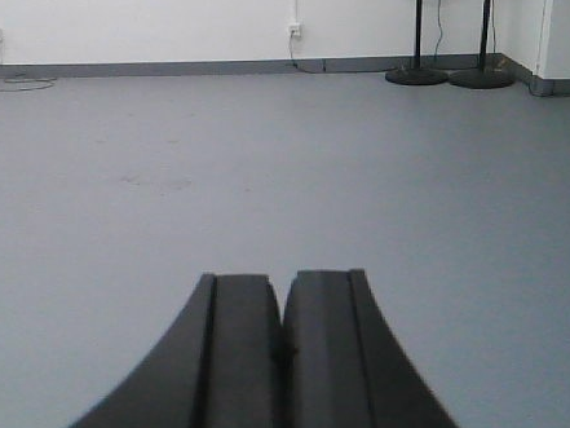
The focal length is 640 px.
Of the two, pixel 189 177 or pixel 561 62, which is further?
pixel 561 62

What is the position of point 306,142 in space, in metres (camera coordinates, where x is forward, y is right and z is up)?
(2.960, 0.101, 0.331)

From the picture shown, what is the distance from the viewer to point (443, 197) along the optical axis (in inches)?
93.88

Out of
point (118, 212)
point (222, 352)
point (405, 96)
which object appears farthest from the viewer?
point (405, 96)

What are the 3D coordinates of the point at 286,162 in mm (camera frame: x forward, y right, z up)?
(2754, 5, 224)

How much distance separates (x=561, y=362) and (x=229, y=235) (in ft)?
3.474

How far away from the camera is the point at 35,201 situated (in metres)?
2.445

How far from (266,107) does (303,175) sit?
3.361 feet

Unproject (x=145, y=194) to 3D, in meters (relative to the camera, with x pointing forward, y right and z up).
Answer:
(2.469, -0.540, 0.075)

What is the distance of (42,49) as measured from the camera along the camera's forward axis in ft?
14.030

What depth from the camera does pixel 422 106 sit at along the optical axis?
3433mm

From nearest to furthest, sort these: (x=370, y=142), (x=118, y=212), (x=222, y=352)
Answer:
(x=222, y=352) → (x=118, y=212) → (x=370, y=142)

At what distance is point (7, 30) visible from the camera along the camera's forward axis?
4.224m

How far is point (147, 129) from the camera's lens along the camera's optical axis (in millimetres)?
3213

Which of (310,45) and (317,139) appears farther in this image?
(310,45)

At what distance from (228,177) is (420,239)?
2.860 ft

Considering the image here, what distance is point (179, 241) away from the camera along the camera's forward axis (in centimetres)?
212.3

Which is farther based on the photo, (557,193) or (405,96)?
(405,96)

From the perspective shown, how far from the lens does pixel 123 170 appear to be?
272.4cm

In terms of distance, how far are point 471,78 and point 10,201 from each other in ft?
8.821

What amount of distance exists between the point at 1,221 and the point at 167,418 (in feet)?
7.923

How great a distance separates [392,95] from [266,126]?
87.9 cm

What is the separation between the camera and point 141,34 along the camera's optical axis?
165.73 inches
